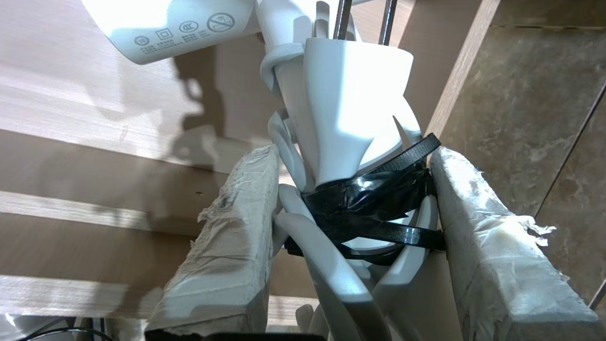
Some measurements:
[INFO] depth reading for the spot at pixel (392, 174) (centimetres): 11.5
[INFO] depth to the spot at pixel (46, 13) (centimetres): 36.9
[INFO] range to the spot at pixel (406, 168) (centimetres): 11.6
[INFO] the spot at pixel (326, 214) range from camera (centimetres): 11.3
